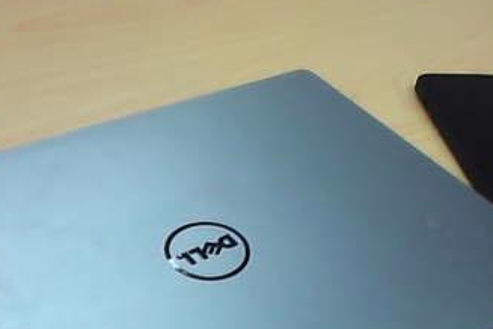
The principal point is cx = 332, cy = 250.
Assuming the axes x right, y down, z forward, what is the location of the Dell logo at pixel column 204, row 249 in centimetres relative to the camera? -6.1, -0.1, 32.6
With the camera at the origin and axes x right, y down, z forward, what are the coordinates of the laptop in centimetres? -5.1, 1.3, 31.5
